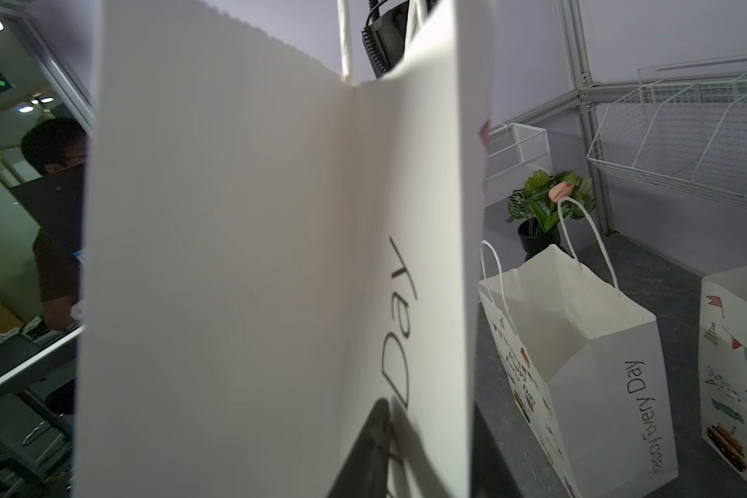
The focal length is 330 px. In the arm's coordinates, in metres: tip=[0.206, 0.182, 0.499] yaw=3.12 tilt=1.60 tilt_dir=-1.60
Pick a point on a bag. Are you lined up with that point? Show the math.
Bag: pixel (621, 421)
Spot straight below the gripper: (424, 420)
Gap right in the picture ≈ 0.119 m
Gap up in the picture ≈ 0.204 m
Picture right, in the arm's axes = (cos(yaw), sin(yaw)) = (cos(3.12), sin(3.12)) = (-1.000, 0.022)
Picture up, in the arm's axes = (-sin(yaw), cos(yaw)) = (-0.022, -1.000)
Move = gap right × picture right + gap up × picture up = 0.119 × (-1.000, 0.022) + 0.204 × (-0.022, -1.000) = (-0.123, -0.201) m
New position = tip + move = (0.206, 0.182) + (-0.123, -0.201) = (0.083, -0.019) m
Length of the move = √((-0.123)² + (-0.201)²) = 0.236 m
Lined up (within 0.02 m)? 0.236 ≥ 0.02, so no
